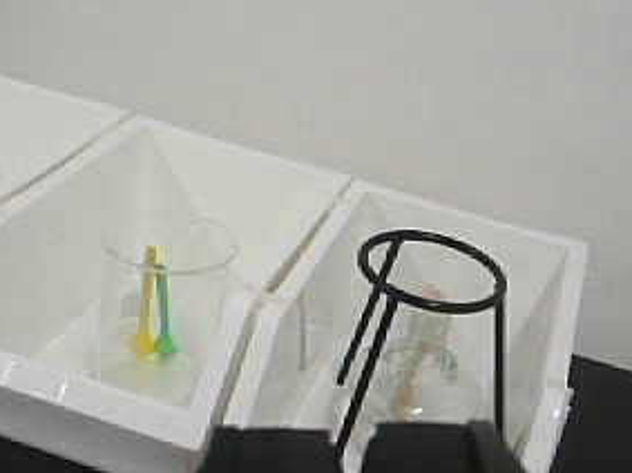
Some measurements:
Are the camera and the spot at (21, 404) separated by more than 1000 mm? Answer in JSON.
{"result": false}
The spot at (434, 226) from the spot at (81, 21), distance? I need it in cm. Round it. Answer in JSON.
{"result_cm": 30}
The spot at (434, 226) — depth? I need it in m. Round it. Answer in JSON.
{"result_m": 0.69}
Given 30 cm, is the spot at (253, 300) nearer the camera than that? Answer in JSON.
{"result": false}
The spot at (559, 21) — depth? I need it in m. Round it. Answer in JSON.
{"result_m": 0.69}
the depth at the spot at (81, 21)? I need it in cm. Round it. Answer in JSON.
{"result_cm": 80}
